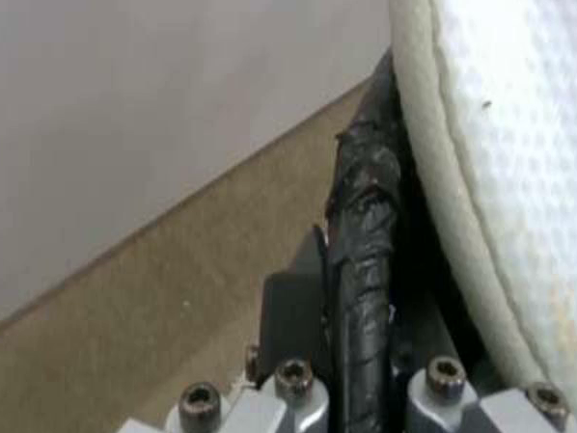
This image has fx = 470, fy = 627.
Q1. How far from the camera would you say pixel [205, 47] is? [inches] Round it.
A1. It's about 20 inches away.

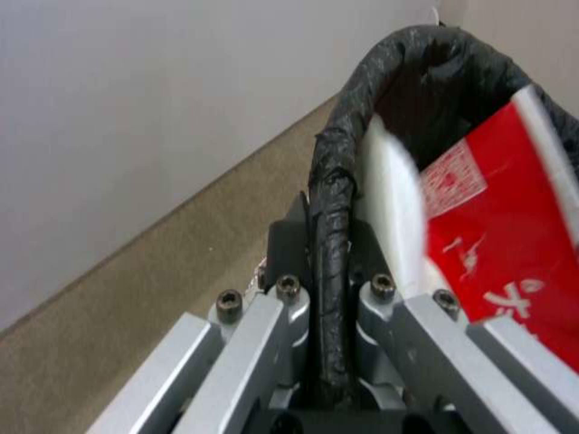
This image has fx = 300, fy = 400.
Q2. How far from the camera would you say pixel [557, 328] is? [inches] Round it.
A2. It's about 6 inches away.

